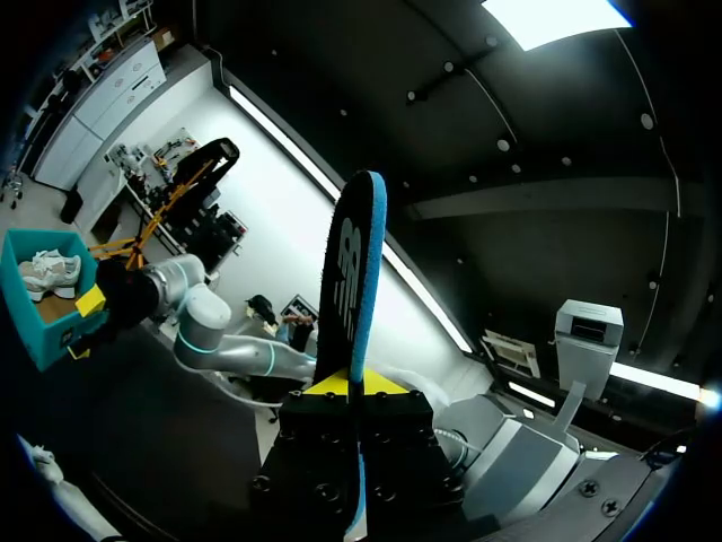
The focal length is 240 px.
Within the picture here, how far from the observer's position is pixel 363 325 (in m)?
0.10

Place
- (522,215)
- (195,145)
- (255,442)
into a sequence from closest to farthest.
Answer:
(255,442) → (522,215) → (195,145)

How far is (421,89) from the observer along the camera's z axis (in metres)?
1.72

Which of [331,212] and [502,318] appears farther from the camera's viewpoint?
[502,318]

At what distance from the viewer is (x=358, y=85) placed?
2.13m

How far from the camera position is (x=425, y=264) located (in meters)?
3.53

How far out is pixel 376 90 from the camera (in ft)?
6.78

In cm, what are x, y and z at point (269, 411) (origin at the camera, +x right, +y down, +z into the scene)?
(-102.0, 151.9, 225.0)

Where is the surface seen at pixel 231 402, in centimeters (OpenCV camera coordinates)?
(-51.0, 50.1, 75.9)

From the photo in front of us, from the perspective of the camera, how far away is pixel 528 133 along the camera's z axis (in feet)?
4.45

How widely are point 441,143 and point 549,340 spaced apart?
2.97 metres

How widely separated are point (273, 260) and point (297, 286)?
1.522ft

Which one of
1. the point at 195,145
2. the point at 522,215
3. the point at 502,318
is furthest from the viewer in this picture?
the point at 502,318

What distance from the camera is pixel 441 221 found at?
3276 millimetres

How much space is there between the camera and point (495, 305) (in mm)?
3603

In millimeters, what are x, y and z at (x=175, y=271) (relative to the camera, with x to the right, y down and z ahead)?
(-349, -10, 355)

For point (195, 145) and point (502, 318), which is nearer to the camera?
point (195, 145)

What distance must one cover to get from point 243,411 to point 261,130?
130.84 inches

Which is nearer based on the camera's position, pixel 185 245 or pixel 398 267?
pixel 185 245

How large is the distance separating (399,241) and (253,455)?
3.11 meters

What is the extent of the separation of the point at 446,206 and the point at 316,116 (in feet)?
6.63

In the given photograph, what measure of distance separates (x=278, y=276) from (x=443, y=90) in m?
2.82

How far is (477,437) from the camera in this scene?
42.9 centimetres
